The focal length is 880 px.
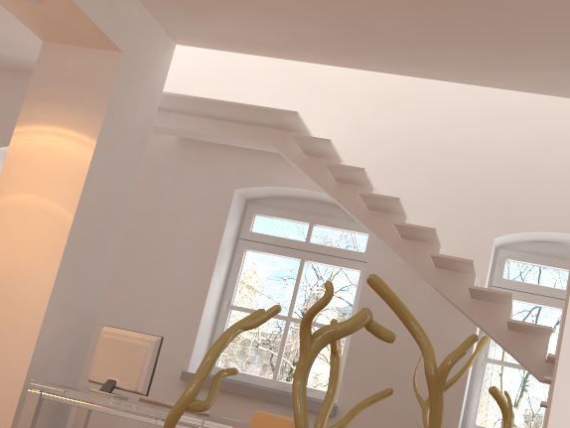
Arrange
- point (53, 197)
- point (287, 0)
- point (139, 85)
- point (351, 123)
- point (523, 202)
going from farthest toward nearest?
point (351, 123) → point (523, 202) → point (139, 85) → point (53, 197) → point (287, 0)

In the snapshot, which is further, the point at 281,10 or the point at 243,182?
the point at 243,182

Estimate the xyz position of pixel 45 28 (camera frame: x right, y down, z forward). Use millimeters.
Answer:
(-1610, -1252, 6081)

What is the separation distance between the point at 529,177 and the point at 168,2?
3214 mm

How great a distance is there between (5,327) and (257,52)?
2.63m

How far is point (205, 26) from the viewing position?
6400 mm

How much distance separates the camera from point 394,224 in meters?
6.22

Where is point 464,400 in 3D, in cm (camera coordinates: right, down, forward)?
(143, 149, 693)

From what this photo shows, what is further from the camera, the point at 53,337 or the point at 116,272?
the point at 116,272

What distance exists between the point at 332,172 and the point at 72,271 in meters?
1.99

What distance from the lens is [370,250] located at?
289 inches

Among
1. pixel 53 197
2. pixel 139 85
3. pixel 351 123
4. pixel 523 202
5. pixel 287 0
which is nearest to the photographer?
pixel 287 0

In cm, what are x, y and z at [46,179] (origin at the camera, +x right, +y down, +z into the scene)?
(-160, -23, 605)

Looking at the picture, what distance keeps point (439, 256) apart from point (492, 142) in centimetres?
169

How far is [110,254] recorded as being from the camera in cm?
649

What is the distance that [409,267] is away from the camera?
722 cm

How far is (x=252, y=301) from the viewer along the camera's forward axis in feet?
31.8

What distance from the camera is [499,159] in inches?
286

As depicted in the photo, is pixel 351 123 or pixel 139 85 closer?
pixel 139 85

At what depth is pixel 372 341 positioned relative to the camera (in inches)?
281

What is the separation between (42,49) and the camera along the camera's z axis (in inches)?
250

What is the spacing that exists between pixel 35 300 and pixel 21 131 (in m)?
1.20

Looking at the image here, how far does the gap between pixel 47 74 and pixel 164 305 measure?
2332mm
